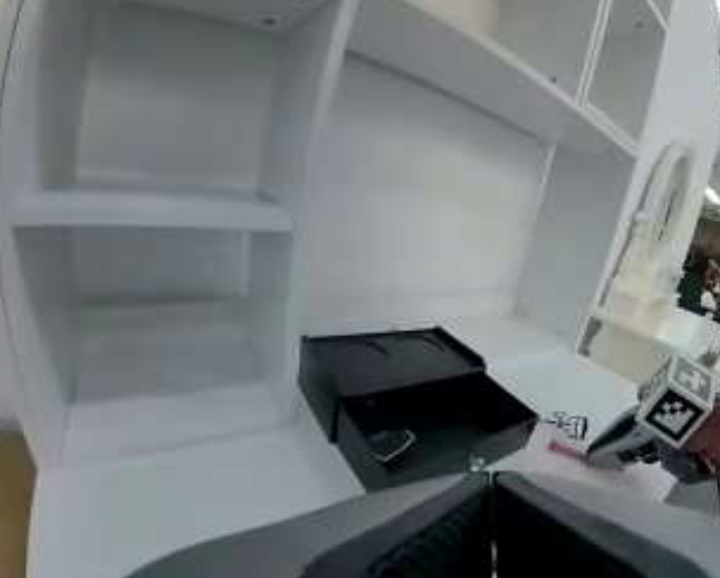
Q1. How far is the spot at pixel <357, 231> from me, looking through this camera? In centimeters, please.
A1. Depth: 67.1 cm.

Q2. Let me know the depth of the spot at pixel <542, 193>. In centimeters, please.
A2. 84.4 cm.

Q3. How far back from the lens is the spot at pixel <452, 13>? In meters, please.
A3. I'd say 0.568 m.

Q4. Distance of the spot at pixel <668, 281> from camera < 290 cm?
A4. yes

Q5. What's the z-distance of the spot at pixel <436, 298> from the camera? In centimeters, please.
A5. The spot at pixel <436, 298> sits about 80.7 cm away.

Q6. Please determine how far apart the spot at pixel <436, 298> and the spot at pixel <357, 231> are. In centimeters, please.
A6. Around 25.5 cm, point to point.

